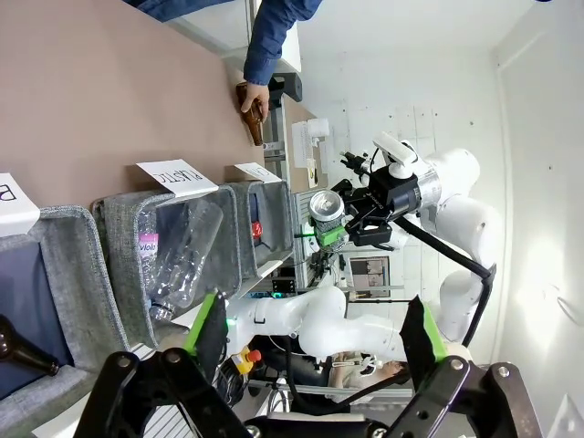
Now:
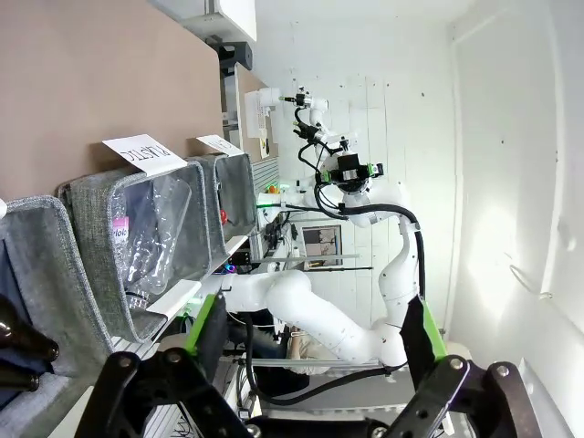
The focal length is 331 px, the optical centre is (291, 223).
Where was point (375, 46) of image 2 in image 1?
[422, 76]
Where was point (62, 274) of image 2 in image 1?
[88, 277]
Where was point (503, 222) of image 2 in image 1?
[551, 252]
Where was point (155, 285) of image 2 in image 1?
[182, 298]
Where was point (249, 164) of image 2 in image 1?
[289, 192]
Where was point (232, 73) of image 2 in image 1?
[280, 104]
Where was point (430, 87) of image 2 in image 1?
[478, 115]
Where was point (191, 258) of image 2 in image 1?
[222, 278]
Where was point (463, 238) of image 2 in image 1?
[512, 270]
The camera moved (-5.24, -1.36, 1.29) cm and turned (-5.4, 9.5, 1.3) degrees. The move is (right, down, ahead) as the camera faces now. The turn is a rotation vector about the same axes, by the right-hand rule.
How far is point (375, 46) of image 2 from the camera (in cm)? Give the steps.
Same point in image 1: (422, 76)
Lens distortion: too large to triangulate
Depth by eye: about 298.2 cm
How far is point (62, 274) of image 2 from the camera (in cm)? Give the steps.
Same point in image 1: (88, 277)
Lens distortion: too large to triangulate
Depth by eye: about 28.6 cm
